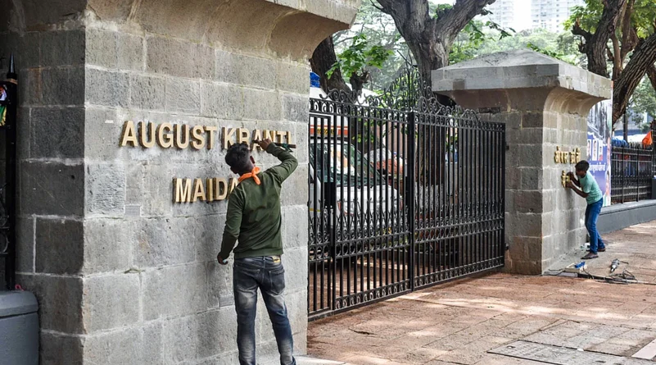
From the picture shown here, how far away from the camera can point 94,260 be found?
4809 millimetres

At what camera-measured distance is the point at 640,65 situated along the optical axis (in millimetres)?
19844

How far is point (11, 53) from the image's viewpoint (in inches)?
199

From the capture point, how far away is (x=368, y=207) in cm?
880

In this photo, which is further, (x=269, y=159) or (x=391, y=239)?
(x=391, y=239)

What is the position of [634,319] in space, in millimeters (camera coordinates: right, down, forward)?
(3132, 1398, 8547)

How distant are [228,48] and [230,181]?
94 centimetres

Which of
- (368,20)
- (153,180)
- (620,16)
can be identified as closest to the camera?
(153,180)

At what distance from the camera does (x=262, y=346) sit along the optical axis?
6.36 meters

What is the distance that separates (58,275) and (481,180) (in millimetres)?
7474

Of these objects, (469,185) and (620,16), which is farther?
(620,16)

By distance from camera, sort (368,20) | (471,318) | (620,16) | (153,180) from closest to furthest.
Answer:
1. (153,180)
2. (471,318)
3. (620,16)
4. (368,20)

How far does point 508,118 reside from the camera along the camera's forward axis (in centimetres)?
1181

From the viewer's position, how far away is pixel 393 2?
49.9 ft

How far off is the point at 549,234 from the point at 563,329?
405cm

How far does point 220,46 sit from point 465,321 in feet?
13.2

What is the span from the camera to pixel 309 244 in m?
7.86

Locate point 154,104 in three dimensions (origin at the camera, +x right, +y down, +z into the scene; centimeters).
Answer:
(-109, -49, 527)

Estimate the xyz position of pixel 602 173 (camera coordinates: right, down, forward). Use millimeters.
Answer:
(5149, -169, 15688)

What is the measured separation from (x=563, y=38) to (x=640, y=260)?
32.2m

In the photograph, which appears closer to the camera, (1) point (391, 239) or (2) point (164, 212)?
(2) point (164, 212)

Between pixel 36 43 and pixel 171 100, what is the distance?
90 centimetres

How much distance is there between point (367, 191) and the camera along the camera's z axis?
8883 millimetres
